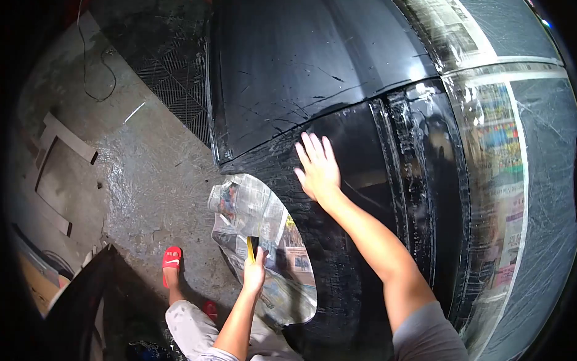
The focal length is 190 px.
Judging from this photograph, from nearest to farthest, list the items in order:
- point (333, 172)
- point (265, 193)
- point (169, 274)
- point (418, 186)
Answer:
point (418, 186), point (333, 172), point (265, 193), point (169, 274)

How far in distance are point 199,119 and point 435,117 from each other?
4.366 feet

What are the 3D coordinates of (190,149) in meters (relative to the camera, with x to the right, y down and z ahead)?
(-0.650, -0.203, 1.126)

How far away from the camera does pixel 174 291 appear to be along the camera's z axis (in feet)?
2.25

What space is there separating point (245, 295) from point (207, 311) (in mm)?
932

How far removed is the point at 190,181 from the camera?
1.11 meters

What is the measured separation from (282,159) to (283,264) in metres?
0.38

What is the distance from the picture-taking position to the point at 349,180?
84.8 cm

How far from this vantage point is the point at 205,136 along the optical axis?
121.0cm

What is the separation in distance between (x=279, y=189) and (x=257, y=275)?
28.5 cm

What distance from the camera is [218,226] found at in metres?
0.97

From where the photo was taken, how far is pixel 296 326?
0.69m

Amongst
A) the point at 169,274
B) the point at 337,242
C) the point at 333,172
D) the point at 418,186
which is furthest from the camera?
the point at 169,274

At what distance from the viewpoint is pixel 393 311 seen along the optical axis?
21.7cm

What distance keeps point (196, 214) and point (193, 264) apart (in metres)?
0.33

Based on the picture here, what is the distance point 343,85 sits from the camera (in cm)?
41.8

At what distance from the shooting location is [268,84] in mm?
568

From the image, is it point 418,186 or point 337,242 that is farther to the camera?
point 337,242

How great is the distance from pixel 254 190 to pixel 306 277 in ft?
1.29

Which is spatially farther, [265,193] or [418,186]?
[265,193]

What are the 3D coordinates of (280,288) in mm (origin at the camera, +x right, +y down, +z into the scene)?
(-39, 462, 716)

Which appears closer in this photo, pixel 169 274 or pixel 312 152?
pixel 312 152

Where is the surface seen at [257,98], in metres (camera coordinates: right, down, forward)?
(-0.114, -0.289, 0.619)
